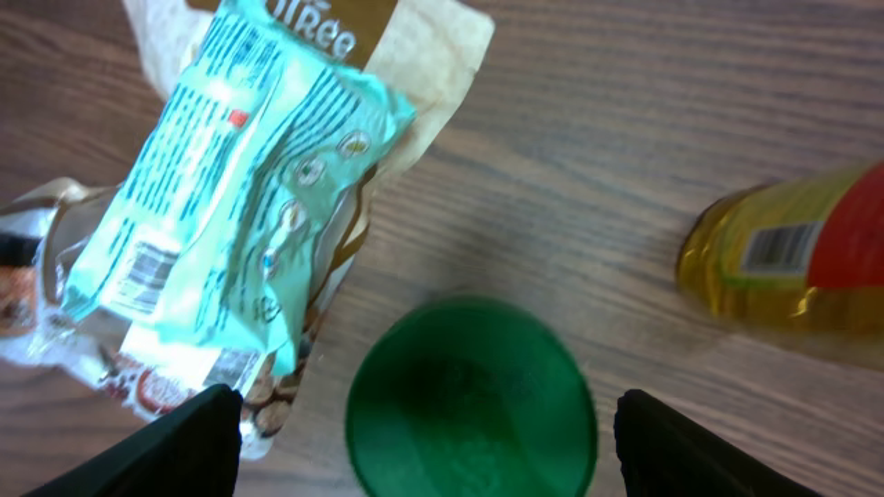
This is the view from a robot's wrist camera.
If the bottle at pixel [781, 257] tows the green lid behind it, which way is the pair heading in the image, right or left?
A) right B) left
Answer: A)
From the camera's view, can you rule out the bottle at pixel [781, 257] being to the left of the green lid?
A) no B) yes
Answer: B)
